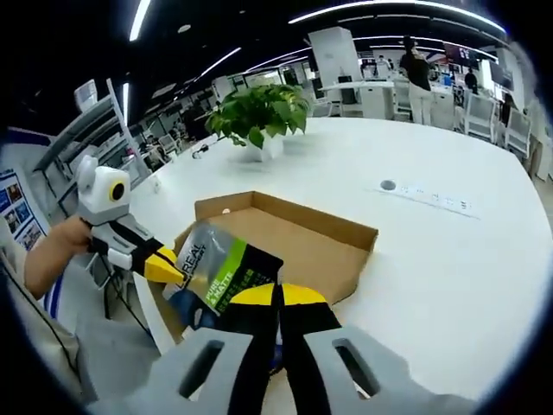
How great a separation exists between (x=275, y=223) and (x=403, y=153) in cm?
47.0

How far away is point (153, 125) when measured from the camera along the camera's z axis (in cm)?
484.8

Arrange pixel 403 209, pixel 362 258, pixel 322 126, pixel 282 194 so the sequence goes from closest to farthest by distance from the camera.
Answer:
pixel 362 258, pixel 403 209, pixel 282 194, pixel 322 126

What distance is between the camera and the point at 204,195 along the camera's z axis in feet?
2.035

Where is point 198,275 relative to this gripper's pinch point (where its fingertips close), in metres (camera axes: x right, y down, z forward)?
(-0.097, 0.022, 0.046)

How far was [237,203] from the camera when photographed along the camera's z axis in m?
0.411

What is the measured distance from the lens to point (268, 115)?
0.545 metres

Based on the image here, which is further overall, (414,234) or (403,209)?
(403,209)

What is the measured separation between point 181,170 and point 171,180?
100 mm

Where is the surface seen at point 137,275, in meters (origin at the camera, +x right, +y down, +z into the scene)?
(-0.407, 0.207, 0.386)

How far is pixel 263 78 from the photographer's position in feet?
16.892

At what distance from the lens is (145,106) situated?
440.0 centimetres

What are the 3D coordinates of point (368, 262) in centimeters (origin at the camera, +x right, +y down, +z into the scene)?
(15.0, 9.6, 26.3)

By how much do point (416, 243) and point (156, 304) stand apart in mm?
440

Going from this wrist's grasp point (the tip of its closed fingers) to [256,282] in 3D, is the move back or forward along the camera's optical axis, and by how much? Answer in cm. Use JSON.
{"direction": "forward", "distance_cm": 2.7}

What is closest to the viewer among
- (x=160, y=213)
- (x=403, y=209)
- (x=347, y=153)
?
(x=403, y=209)

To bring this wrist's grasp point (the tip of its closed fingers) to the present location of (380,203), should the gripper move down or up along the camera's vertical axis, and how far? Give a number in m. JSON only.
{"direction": "up", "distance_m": 0.057}

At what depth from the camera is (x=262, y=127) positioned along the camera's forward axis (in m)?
0.566

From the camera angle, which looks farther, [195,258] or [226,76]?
[226,76]

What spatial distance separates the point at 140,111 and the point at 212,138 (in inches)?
226.30

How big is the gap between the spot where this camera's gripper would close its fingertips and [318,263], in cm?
12.0

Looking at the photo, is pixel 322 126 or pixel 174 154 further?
pixel 174 154

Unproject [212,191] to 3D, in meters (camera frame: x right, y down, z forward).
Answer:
(-0.236, -0.046, 0.629)

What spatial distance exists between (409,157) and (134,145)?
237.0 centimetres

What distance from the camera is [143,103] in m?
4.148

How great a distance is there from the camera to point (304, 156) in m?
0.632

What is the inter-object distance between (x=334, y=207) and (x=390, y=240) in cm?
14.5
